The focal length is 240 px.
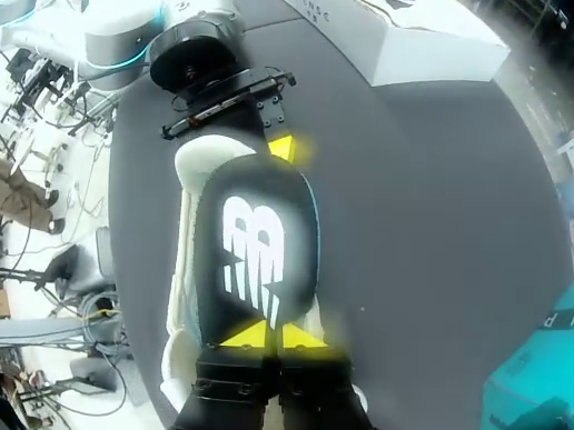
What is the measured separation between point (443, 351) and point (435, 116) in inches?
10.93

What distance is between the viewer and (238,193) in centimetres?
11.3

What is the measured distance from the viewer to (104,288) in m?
0.763

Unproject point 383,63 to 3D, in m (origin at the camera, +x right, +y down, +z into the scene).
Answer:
(0.115, -0.182, 0.220)

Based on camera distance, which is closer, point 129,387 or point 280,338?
point 280,338

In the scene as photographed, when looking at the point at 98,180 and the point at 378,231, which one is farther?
the point at 98,180

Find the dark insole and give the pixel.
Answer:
(257, 246)

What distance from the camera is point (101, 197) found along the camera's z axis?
115.5cm

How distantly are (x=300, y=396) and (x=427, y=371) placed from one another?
203mm

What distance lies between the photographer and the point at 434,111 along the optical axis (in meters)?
0.242

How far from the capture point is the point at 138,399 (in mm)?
560

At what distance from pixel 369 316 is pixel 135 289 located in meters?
0.251

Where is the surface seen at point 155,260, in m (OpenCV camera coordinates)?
(-0.143, 0.047, 0.223)

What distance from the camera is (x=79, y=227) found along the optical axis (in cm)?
112.7

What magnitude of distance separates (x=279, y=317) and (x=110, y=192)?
0.290 m

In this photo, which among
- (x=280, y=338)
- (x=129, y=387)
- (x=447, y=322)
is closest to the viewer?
(x=280, y=338)

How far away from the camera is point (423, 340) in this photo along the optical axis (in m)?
0.179

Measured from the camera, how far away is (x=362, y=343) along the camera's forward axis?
0.607 ft
